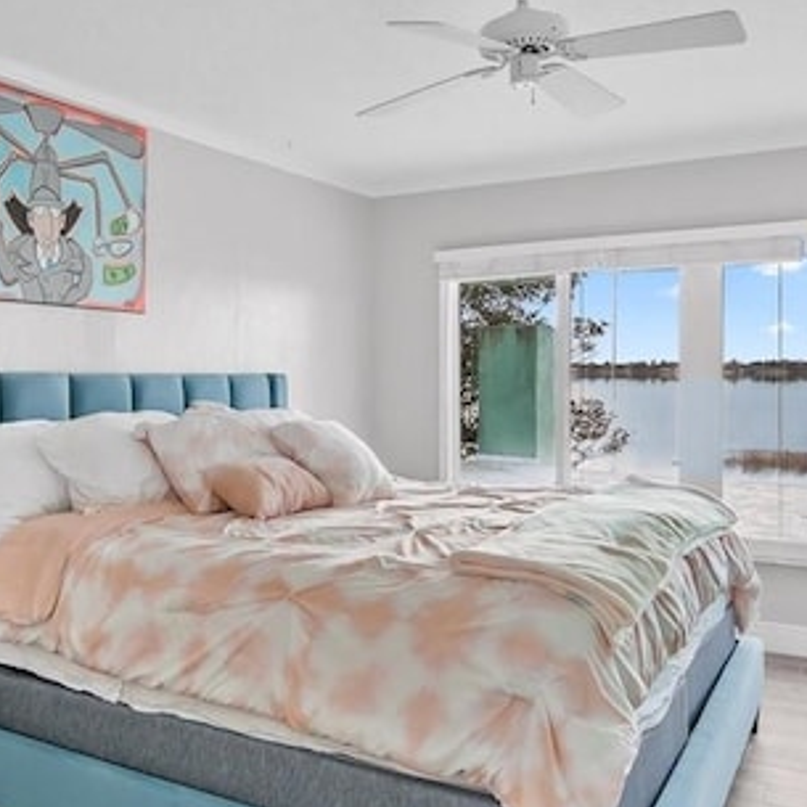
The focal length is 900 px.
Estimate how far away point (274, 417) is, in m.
3.831
